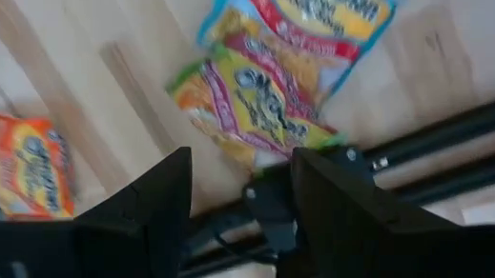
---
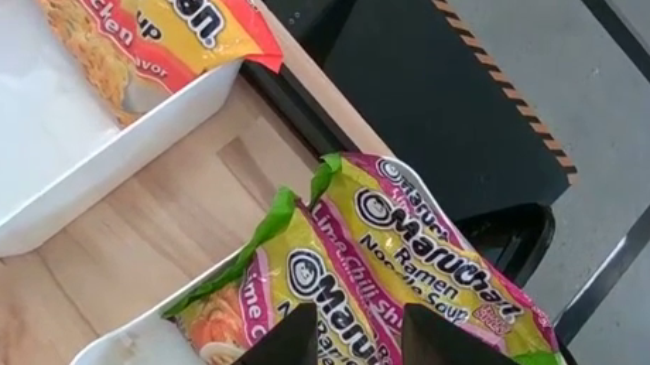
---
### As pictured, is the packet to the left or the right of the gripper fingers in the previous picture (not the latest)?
Left.

